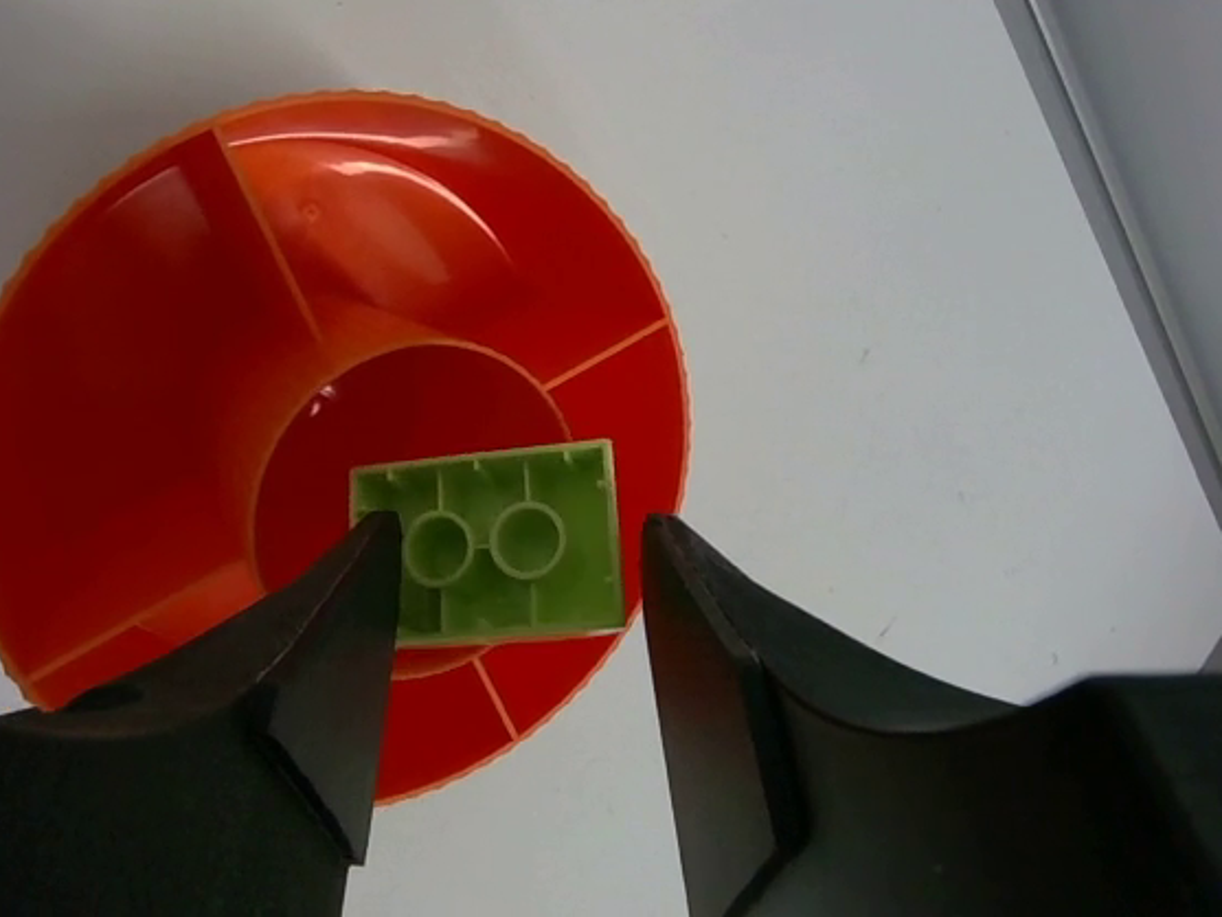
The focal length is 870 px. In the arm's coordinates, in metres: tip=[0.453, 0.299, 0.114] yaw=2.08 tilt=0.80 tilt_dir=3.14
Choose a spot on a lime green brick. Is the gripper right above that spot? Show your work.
Lime green brick: at (488, 545)
Spot straight below the gripper: (519, 526)
Offset right in the image ≈ -0.009 m
Offset up in the image ≈ 0.000 m
Image right, in the arm's axes = (cos(yaw), sin(yaw)) = (cos(2.08), sin(2.08)) = (-0.487, 0.873)
Image up, in the arm's axes = (-sin(yaw), cos(yaw)) = (-0.873, -0.487)
Move = offset right × image right + offset up × image up = -0.009 × (-0.487, 0.873) + 0.000 × (-0.873, -0.487) = (0.004, -0.008) m
New position = tip + move = (0.453, 0.299) + (0.004, -0.008) = (0.457, 0.291) m
Length of the move = √(0.004² + (-0.008)²) = 0.009 m
Lined up (within 0.02 m)? 0.009 < 0.02, so yes
